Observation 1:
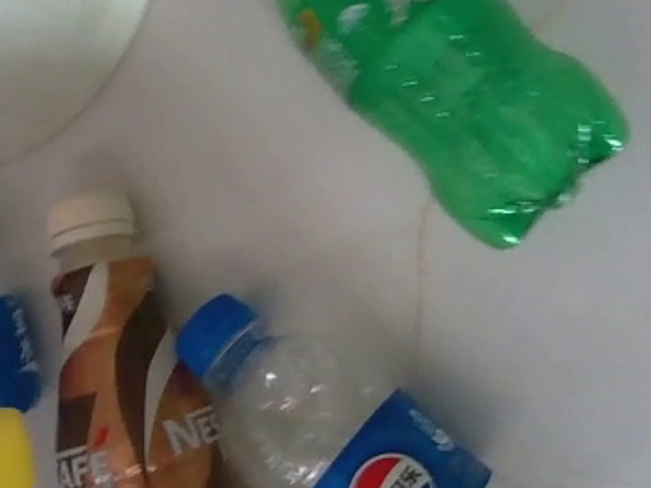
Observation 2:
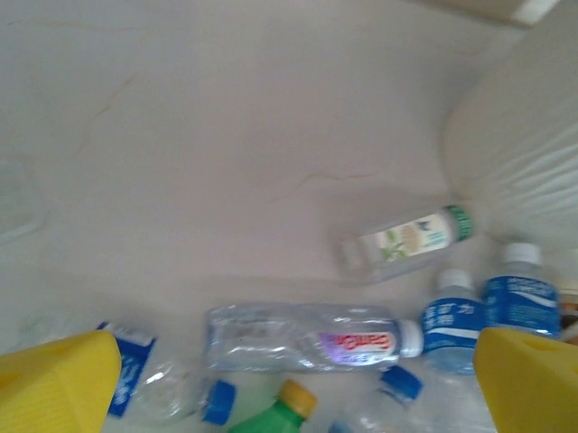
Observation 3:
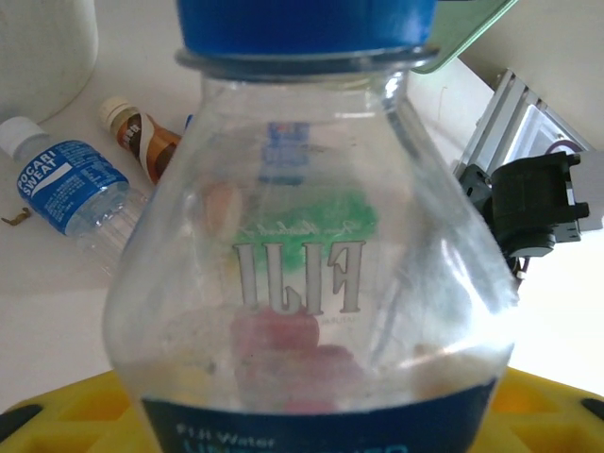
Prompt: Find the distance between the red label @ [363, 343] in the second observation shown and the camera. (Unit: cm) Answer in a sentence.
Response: Looking through the camera, the red label @ [363, 343] in the second observation shown is about 27.7 centimetres away.

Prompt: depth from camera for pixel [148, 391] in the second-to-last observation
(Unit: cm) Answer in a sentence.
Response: Looking through the camera, pixel [148, 391] in the second-to-last observation is about 23.8 centimetres away.

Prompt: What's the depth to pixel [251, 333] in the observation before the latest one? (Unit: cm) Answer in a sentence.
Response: Pixel [251, 333] in the observation before the latest one lies at roughly 26.8 centimetres from the camera.

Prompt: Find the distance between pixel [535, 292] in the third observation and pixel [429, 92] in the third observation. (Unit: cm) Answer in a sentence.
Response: From pixel [535, 292] in the third observation to pixel [429, 92] in the third observation it is 30.0 centimetres.

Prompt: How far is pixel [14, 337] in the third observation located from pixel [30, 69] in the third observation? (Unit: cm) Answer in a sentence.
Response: From pixel [14, 337] in the third observation to pixel [30, 69] in the third observation it is 19.7 centimetres.

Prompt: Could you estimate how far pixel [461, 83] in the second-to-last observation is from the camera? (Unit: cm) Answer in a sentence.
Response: In camera coordinates, pixel [461, 83] in the second-to-last observation has a depth of 46.6 centimetres.

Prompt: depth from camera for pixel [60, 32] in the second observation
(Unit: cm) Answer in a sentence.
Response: The camera is separated from pixel [60, 32] in the second observation by 36.1 centimetres.

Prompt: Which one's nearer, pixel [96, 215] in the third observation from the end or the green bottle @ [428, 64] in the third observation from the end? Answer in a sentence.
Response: Looking at pixel [96, 215] in the third observation from the end and the green bottle @ [428, 64] in the third observation from the end, what sits nearer the lens is the green bottle @ [428, 64] in the third observation from the end.

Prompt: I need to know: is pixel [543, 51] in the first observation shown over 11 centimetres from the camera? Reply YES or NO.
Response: YES

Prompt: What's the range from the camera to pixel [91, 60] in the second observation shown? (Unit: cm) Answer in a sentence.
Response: The depth of pixel [91, 60] in the second observation shown is 36.0 centimetres.

